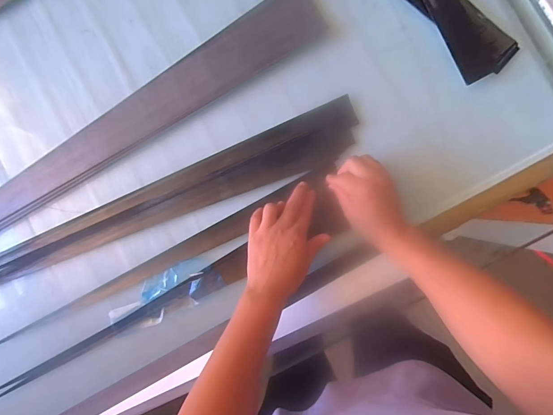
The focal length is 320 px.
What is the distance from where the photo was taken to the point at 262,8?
0.492 metres

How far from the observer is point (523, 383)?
0.977 ft

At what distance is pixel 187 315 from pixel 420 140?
0.456 meters

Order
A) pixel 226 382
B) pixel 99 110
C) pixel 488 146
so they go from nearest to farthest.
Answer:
pixel 226 382 < pixel 488 146 < pixel 99 110

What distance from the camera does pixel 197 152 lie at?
0.522m

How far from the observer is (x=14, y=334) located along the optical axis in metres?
0.543

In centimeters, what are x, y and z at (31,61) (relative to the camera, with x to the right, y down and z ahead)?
(-43.7, -26.0, 55.3)

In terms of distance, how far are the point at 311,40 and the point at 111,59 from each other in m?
0.338

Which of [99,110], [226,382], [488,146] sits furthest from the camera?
[99,110]

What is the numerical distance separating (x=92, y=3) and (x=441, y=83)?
590mm

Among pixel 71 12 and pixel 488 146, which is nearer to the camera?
pixel 488 146

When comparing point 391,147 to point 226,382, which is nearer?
point 226,382

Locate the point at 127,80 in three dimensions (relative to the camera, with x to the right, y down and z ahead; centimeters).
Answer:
(-25.5, -21.6, 53.8)

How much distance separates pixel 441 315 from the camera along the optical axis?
1.222 feet

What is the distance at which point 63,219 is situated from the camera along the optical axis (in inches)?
20.57

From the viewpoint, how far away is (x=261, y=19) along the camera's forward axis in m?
0.496

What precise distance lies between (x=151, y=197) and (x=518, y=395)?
507 mm

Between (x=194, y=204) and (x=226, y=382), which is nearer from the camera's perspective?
(x=226, y=382)

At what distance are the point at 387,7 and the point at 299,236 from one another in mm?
369

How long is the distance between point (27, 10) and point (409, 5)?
2.119 feet

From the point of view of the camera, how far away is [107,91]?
540 millimetres

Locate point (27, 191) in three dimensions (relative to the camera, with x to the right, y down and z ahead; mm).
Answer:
(-420, -27, 525)

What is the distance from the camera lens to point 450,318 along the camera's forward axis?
0.363 m
